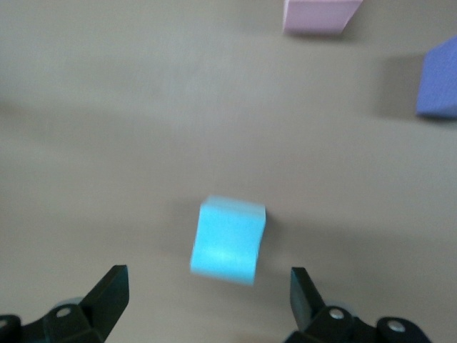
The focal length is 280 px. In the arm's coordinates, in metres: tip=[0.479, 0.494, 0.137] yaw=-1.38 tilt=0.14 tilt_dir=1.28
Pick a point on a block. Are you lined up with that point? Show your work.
Block: pixel (230, 228)
Going straight down, the gripper lands at: (229, 233)
Offset right in the image ≈ 0.001 m
Offset up in the image ≈ 0.005 m
Image right, in the arm's axes = (cos(yaw), sin(yaw)) = (cos(-1.38), sin(-1.38)) = (0.190, -0.982)
Image up, in the arm's axes = (-sin(yaw), cos(yaw)) = (0.982, 0.190)
Move = offset right × image right + offset up × image up = 0.001 × (0.190, -0.982) + 0.005 × (0.982, 0.190) = (0.005, 0.000) m
Target = tip + move = (0.479, 0.494) + (0.005, 0.000) = (0.484, 0.494) m
Length of the move = √(0.005² + 0.000²) = 0.005 m
Lined up (within 0.02 m)? 0.005 < 0.02, so yes
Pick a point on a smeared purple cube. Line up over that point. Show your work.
Smeared purple cube: pixel (311, 17)
Going straight down, the gripper lands at: (229, 233)
Offset right in the image ≈ 0.076 m
Offset up in the image ≈ 0.195 m
Image right, in the arm's axes = (cos(yaw), sin(yaw)) = (cos(-1.38), sin(-1.38)) = (0.190, -0.982)
Image up, in the arm's axes = (-sin(yaw), cos(yaw)) = (0.982, 0.190)
Move = offset right × image right + offset up × image up = 0.076 × (0.190, -0.982) + 0.195 × (0.982, 0.190) = (0.206, -0.038) m
Target = tip + move = (0.479, 0.494) + (0.206, -0.038) = (0.685, 0.456) m
Length of the move = √(0.206² + (-0.038)²) = 0.209 m
Lined up already (within 0.02 m)? 0.209 ≥ 0.02, so no
